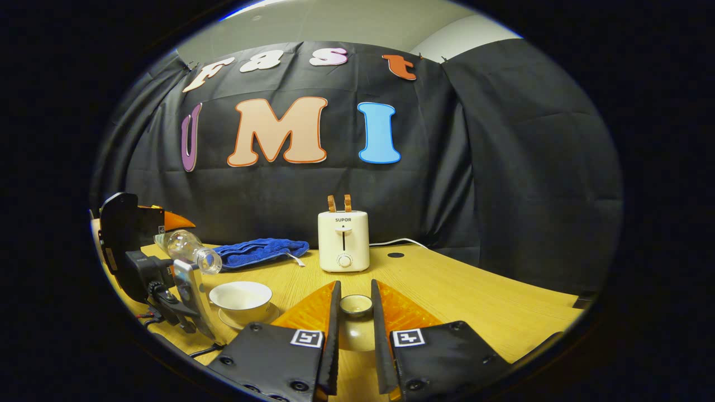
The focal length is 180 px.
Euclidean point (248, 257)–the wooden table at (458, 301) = 0.501 m
